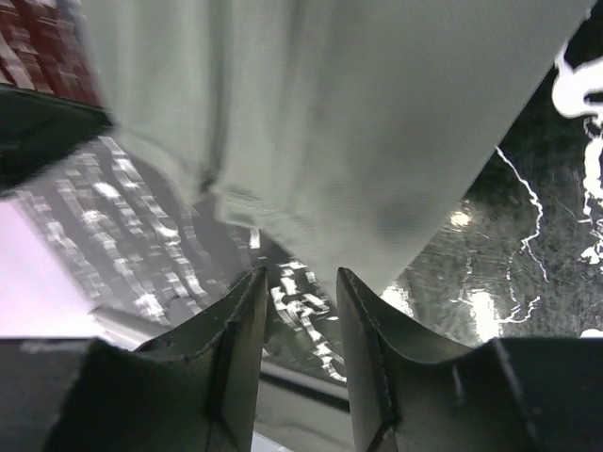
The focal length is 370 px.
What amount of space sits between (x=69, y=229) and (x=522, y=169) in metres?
0.502

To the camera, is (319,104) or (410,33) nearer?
(410,33)

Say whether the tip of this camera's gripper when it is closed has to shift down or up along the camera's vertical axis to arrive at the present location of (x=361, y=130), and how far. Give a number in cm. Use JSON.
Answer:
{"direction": "up", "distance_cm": 6.0}

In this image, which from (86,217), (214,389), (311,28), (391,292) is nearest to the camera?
(214,389)

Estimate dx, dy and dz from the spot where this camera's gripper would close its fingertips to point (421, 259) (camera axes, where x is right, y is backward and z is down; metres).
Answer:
(0.057, -0.024, -0.006)

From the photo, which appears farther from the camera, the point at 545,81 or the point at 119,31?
the point at 119,31

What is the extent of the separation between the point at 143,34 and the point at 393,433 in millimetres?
211

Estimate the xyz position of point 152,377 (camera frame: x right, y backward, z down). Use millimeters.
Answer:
(-19, -45, 18)

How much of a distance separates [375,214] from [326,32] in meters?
0.078

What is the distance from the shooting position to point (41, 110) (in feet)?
0.716

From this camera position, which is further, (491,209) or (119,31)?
(119,31)

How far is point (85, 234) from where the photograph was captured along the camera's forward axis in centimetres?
43.7

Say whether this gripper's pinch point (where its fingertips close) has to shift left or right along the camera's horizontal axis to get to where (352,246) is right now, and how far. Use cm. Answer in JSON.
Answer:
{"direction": "right", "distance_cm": 2.6}

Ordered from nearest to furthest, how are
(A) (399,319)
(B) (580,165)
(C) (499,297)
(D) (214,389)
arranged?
(D) (214,389) < (A) (399,319) < (B) (580,165) < (C) (499,297)

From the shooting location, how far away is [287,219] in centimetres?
20.4

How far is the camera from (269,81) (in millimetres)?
161

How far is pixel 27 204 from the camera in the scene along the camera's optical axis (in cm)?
50.9

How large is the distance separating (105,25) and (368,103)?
16.1 cm

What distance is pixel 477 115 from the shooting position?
124 millimetres

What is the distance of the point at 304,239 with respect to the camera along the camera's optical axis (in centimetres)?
20.5

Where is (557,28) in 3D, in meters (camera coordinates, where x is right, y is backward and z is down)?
(0.070, -0.101, -0.056)

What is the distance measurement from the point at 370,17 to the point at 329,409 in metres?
0.291

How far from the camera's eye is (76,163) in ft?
1.114

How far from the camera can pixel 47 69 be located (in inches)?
10.95

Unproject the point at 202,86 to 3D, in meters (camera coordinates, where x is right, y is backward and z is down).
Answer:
(-0.052, -0.184, -0.072)

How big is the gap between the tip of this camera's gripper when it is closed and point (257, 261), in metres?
0.109

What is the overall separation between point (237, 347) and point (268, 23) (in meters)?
0.125
